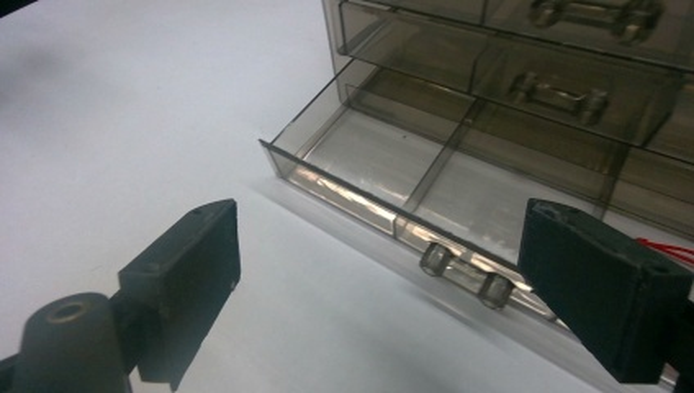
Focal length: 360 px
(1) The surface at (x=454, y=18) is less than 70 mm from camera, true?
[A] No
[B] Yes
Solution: A
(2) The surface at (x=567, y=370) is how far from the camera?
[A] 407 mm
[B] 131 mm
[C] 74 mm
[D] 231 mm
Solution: B
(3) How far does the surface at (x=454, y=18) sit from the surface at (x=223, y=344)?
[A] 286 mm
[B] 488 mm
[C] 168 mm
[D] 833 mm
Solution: C
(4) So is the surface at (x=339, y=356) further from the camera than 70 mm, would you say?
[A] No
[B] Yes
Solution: B
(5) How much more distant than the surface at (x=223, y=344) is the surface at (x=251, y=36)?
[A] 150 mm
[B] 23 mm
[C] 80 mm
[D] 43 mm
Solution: A
